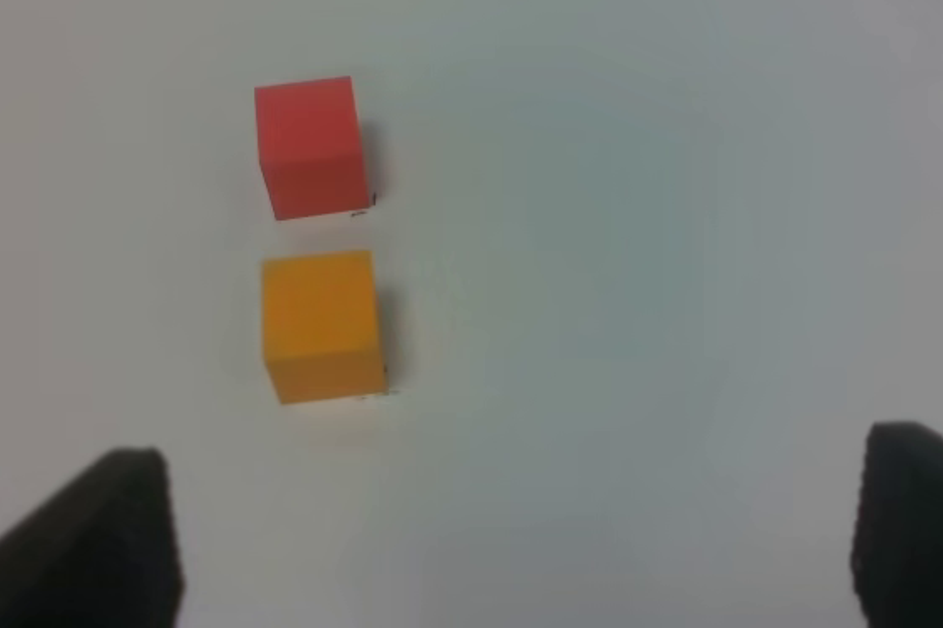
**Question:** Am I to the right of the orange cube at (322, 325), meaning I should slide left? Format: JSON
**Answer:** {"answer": true}

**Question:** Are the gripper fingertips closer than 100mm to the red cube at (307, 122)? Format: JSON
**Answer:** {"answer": false}

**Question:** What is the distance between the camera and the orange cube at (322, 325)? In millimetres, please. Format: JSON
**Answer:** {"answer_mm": 354}

